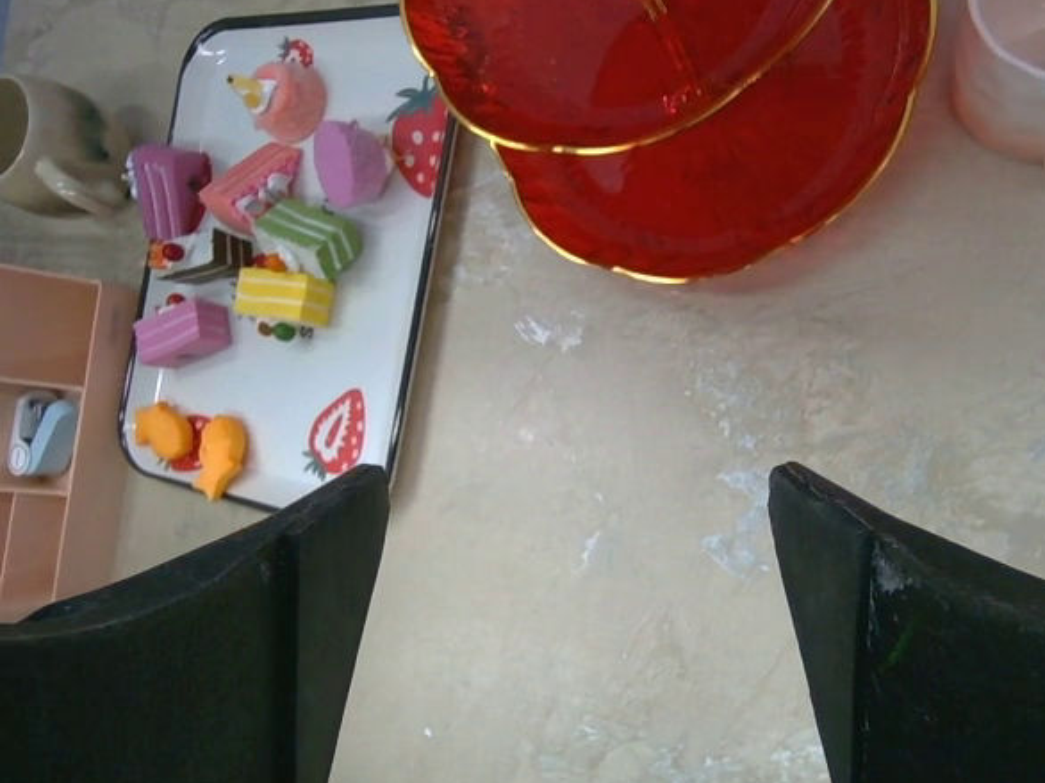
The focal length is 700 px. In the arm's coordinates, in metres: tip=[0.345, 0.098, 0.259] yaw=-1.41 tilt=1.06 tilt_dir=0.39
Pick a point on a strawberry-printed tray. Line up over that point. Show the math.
Strawberry-printed tray: at (318, 396)
Going straight down, the gripper lands at: (756, 483)
Gap right in the picture ≈ -0.296 m
Gap up in the picture ≈ 0.062 m
Picture right, in the arm's axes = (cos(yaw), sin(yaw)) = (cos(-1.41), sin(-1.41)) = (0.160, -0.987)
Picture up, in the arm's axes = (-sin(yaw), cos(yaw)) = (0.987, 0.160)
Move = gap right × picture right + gap up × picture up = -0.296 × (0.160, -0.987) + 0.062 × (0.987, 0.160) = (0.014, 0.302) m
Goal = tip + move = (0.345, 0.098) + (0.014, 0.302) = (0.359, 0.400) m
Length of the move = √(0.014² + 0.302²) = 0.302 m
Lined up before the move (within 0.02 m)? 0.302 ≥ 0.02, so no
